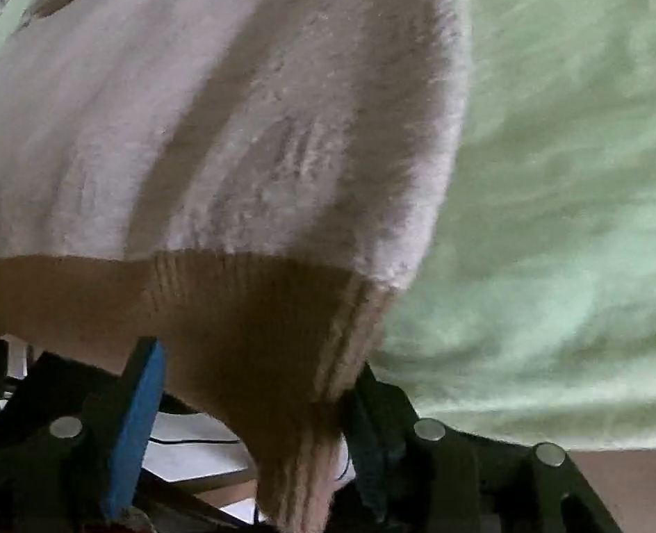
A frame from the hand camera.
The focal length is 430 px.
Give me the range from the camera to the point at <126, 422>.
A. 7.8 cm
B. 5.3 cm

A.

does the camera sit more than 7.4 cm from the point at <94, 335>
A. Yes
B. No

A.

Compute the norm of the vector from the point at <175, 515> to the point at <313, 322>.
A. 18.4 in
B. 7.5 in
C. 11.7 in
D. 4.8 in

A.

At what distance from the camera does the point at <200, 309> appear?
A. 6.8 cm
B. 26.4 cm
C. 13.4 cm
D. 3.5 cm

C.

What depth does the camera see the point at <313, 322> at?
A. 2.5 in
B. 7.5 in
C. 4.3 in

C.

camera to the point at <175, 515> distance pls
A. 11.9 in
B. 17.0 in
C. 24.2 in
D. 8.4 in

B.

